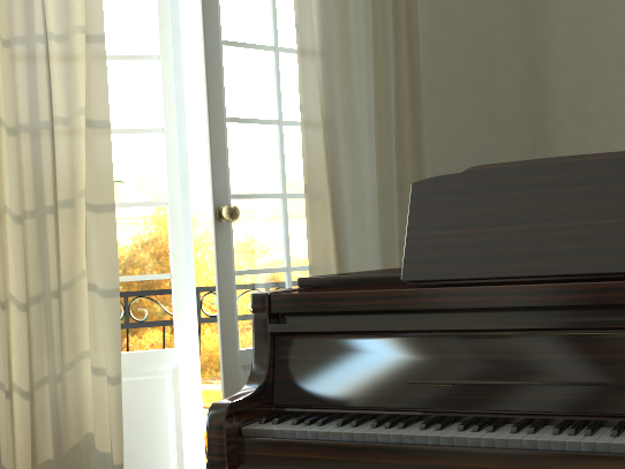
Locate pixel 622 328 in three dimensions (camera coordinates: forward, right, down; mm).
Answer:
(2216, 649, 200)

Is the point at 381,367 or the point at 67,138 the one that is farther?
the point at 67,138

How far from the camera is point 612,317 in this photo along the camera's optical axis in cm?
226

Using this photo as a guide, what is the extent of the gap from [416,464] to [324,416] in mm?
338

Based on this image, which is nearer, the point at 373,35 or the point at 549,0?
the point at 373,35

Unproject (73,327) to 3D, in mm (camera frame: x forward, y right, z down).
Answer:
(3482, -829, 323)

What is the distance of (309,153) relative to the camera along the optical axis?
3.73m

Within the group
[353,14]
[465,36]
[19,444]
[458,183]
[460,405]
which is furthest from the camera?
[465,36]

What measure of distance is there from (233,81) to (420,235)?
1.61 m

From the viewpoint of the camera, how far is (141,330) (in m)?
3.98

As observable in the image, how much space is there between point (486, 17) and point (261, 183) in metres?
1.13

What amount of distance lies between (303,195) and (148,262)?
68cm

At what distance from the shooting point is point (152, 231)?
13.2ft

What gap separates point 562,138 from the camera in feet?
13.8

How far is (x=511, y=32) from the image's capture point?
13.9 ft

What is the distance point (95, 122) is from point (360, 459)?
1730 millimetres

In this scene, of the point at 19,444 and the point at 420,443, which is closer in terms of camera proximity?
the point at 420,443

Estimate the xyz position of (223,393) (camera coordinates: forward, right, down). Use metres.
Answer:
(3.74, -0.33, 0.59)

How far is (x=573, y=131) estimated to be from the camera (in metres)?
4.18

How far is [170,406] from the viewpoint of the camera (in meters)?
4.01

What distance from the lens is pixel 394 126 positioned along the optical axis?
389cm

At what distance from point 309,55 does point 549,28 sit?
1081 millimetres

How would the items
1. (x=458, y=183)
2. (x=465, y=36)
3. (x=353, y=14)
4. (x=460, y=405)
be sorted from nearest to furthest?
(x=460, y=405) < (x=458, y=183) < (x=353, y=14) < (x=465, y=36)
